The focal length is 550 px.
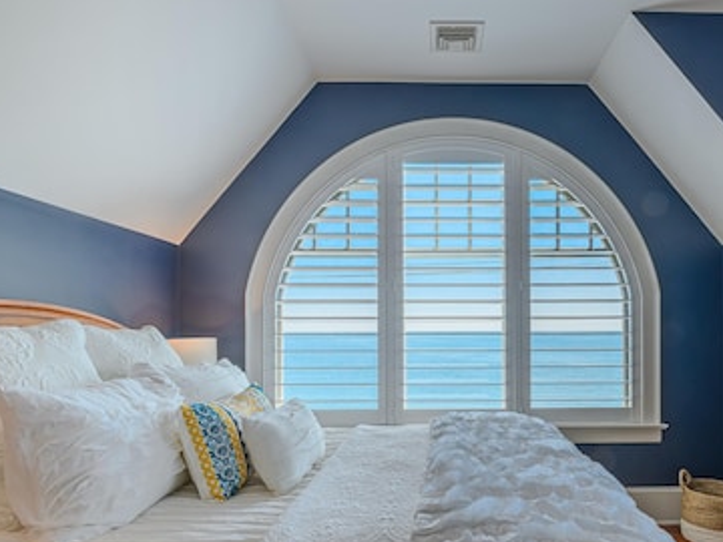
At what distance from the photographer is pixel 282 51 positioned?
3035mm

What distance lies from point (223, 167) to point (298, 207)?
0.46m

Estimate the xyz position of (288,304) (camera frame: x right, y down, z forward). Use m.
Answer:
(-0.42, 0.22, 3.49)

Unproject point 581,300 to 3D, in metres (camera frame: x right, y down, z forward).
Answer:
(1.34, 0.18, 3.18)

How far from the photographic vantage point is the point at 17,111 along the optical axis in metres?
2.09

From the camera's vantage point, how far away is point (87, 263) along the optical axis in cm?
277

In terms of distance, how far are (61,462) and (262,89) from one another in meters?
2.23

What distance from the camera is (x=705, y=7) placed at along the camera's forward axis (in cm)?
248

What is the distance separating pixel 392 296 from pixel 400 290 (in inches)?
2.4

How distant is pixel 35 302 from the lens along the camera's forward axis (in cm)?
238

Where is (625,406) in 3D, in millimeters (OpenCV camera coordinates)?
(1597, 817, 3069)

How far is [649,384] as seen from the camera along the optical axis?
304 centimetres

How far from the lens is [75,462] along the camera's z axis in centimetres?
141

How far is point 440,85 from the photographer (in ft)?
11.2

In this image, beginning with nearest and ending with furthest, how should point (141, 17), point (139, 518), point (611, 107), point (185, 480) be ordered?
point (139, 518) < point (185, 480) < point (141, 17) < point (611, 107)

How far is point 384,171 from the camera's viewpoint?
3.48 meters

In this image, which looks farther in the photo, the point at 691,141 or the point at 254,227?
the point at 254,227

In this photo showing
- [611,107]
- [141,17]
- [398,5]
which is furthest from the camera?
[611,107]

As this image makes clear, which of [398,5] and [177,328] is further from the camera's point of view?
[177,328]

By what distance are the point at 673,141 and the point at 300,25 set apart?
6.70 ft

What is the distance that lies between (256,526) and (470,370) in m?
2.06

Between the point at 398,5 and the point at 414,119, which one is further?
the point at 414,119

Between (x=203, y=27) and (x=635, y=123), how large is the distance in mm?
2287
